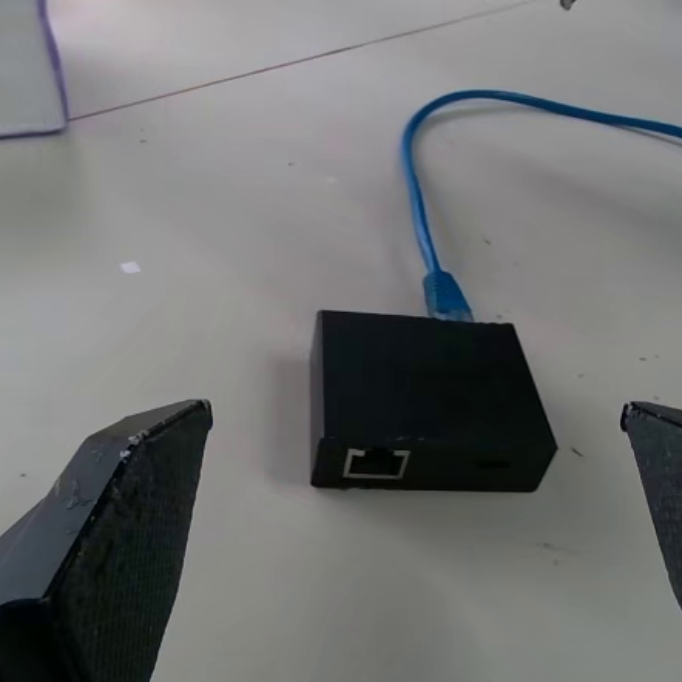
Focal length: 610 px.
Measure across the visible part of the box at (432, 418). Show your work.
Physical span ≈ 4.6 cm
Endpoints: (431, 489), (435, 317)
Apparent span = sqrt((435 - 431)^2 + (489 - 317)^2) = 172 px
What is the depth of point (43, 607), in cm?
5.6
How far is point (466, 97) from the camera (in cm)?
30.1
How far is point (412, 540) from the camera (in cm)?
13.6
